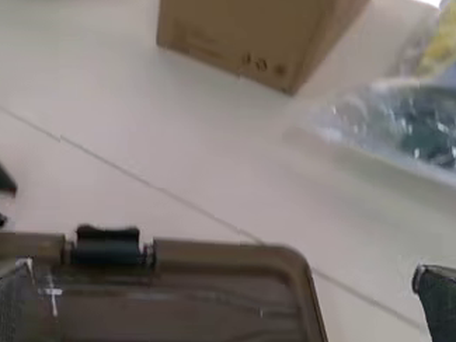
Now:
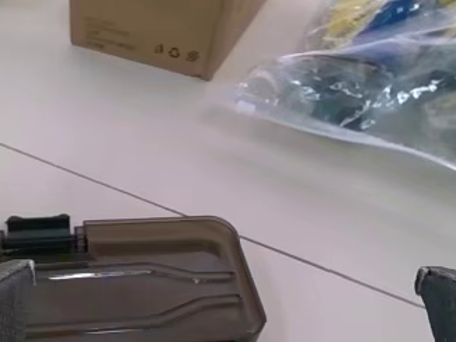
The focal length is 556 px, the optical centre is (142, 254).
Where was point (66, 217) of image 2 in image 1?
[136, 231]
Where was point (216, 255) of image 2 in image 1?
[285, 288]
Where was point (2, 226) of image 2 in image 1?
[72, 235]
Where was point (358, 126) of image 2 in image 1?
[451, 166]
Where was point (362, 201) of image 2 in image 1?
[446, 244]
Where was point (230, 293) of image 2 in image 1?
[296, 330]
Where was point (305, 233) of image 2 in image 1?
[381, 273]
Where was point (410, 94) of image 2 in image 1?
out of view
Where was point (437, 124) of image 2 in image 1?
out of view
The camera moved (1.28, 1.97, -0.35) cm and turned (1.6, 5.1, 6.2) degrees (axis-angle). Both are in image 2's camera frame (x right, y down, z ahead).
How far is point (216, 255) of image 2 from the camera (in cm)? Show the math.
In image 1: (285, 288)
Lens distortion: small
Without the rotation = (285, 288) rotated by (-1.6, -5.1, -6.2) degrees = (237, 290)
Disparity in y = 290 - 255 = 35 px
Pixels from centre = 290 - 254 = 36 px
Depth = (focal length · move down - pixels from centre · move ahead) / disparity = (556 · 1.97 - 36 · (-0.35)) / 35 = (1095.32 - (-12.6)) / 35 = 1107.92 / 35 = 31.7 cm
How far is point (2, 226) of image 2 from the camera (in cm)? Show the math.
In image 1: (72, 235)
Lens distortion: small
Without the rotation = (72, 235) rotated by (-1.6, -5.1, -6.2) degrees = (20, 261)
Disparity in y = 261 - 226 = 35 px
Pixels from centre = 261 - 254 = 7 px
Depth = (focal length · move down - pixels from centre · move ahead) / disparity = (556 · 1.97 - 7 · (-0.35)) / 35 = (1095.32 - (-2.45)) / 35 = 1097.77 / 35 = 31.4 cm
